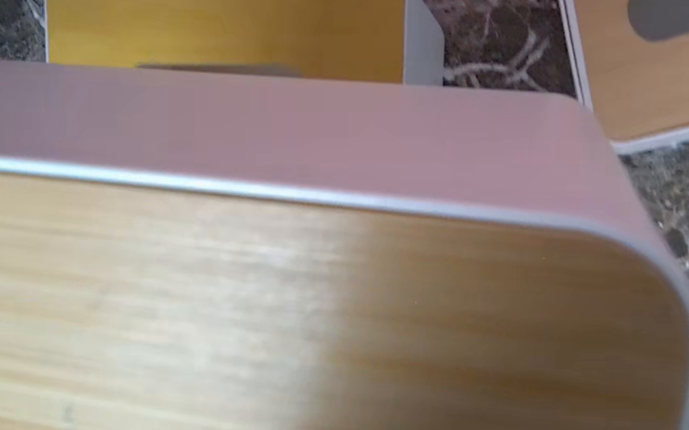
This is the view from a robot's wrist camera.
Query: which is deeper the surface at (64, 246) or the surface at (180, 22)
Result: the surface at (180, 22)
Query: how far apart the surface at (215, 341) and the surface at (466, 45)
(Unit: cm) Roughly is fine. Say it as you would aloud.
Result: thirty centimetres
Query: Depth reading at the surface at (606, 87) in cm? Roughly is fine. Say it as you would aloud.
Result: twenty-five centimetres
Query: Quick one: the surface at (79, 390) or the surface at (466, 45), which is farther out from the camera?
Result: the surface at (466, 45)
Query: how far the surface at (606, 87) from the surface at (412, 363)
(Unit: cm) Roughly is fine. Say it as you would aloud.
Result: twenty-four centimetres
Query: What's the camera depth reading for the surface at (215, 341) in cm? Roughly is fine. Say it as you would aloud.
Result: seven centimetres
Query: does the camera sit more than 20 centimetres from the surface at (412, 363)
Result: no
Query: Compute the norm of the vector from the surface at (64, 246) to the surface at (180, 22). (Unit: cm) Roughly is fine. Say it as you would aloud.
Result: twenty-four centimetres
